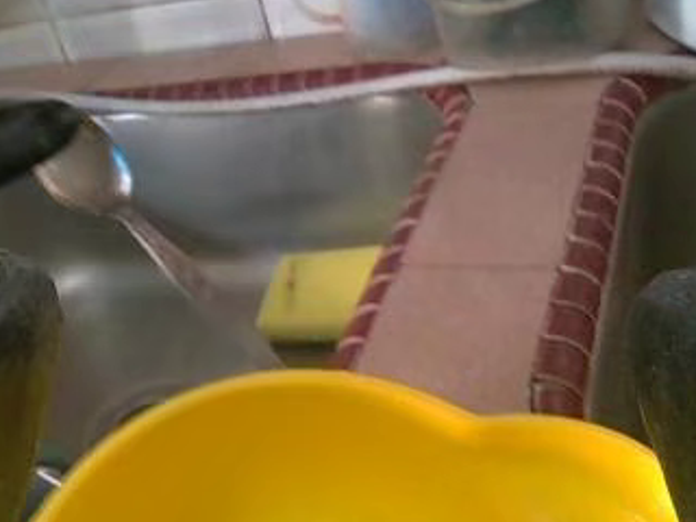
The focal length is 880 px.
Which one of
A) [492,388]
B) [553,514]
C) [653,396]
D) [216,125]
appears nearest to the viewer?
[653,396]

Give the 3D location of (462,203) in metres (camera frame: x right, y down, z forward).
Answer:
(0.050, -0.026, 0.391)

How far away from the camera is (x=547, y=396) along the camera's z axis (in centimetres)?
28.4

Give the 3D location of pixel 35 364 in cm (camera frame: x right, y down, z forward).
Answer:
(-3.2, 1.1, 8.8)

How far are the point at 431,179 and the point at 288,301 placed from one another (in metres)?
0.200

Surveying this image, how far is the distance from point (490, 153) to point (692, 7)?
0.414 ft

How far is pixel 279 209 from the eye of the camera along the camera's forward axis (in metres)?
0.611

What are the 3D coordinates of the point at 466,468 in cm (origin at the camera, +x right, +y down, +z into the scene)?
(2.4, 4.2, 17.8)

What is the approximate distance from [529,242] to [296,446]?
0.643ft

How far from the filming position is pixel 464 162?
16.51 inches

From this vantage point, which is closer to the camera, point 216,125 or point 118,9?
point 216,125

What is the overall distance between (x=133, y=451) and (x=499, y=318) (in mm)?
180

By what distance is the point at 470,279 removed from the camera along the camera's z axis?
0.345 m

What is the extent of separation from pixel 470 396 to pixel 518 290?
0.188 ft

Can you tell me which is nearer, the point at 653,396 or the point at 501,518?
the point at 653,396

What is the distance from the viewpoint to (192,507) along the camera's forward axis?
0.179 meters

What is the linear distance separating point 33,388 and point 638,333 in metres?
0.066

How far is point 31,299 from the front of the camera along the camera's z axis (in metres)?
0.088

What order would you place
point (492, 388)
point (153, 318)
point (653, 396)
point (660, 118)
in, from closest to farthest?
point (653, 396) < point (492, 388) < point (660, 118) < point (153, 318)

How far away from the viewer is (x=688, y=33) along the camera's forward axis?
450 millimetres

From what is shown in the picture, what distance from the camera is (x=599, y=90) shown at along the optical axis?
0.446m

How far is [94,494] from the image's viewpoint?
0.544ft

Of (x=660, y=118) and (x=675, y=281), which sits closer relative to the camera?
(x=675, y=281)
